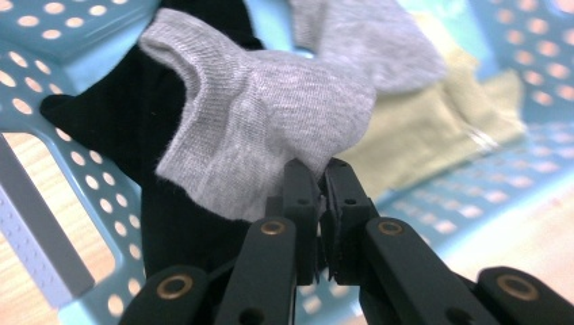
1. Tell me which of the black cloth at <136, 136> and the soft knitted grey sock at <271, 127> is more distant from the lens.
the black cloth
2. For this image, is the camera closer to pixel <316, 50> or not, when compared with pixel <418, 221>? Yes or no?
no
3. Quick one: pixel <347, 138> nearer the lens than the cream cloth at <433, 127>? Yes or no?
yes
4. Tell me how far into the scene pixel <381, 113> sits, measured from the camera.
roughly 19.8 cm
